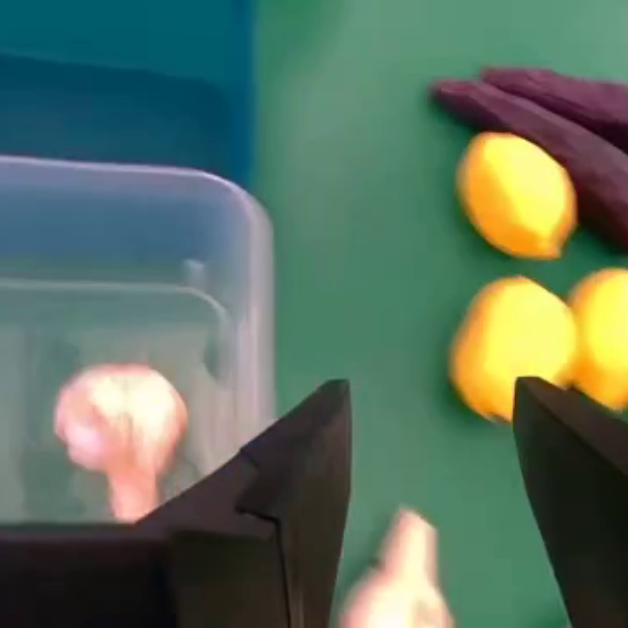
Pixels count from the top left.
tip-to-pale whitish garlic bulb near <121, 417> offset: 10.1 cm left, 5.2 cm down, 8.4 cm forward
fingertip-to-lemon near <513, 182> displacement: 6.5 cm right, 1.6 cm up, 20.8 cm forward
